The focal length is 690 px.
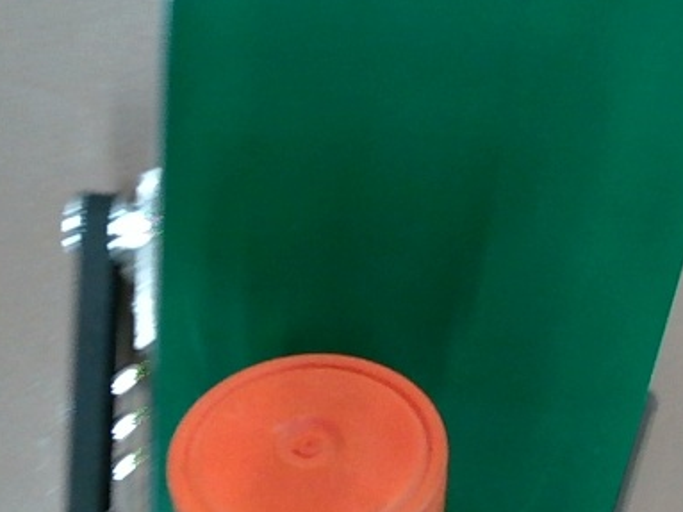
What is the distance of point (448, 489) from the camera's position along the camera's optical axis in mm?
211

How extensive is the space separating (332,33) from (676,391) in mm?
227

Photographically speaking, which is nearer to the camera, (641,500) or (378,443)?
(378,443)

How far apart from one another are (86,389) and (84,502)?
0.033m

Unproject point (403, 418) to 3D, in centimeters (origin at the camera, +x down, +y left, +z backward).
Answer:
(2.7, -1.0, -11.4)

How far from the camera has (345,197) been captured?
0.180 m

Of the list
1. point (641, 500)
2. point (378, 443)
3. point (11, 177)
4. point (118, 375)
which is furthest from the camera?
point (641, 500)

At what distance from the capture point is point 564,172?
0.602 ft

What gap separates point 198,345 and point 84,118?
0.095 m

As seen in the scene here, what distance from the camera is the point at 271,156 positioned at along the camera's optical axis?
0.574 feet

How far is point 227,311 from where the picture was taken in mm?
185

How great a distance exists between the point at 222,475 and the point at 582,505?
0.508 feet

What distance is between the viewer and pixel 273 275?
18.4 centimetres

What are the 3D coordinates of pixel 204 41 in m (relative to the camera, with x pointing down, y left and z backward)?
(-0.050, 0.032, -0.166)

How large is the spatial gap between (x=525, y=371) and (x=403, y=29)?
10.2cm

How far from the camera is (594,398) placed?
0.673 ft

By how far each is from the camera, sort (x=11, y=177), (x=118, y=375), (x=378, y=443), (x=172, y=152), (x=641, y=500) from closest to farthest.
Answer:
(x=378, y=443) → (x=172, y=152) → (x=118, y=375) → (x=11, y=177) → (x=641, y=500)

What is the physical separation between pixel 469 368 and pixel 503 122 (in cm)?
7.0

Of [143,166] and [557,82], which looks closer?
[557,82]

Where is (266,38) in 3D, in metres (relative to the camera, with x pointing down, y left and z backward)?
(-0.051, 0.018, -0.167)

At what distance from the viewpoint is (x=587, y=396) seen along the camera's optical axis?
0.205m

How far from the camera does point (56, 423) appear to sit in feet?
0.859

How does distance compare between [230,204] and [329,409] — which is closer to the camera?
[329,409]
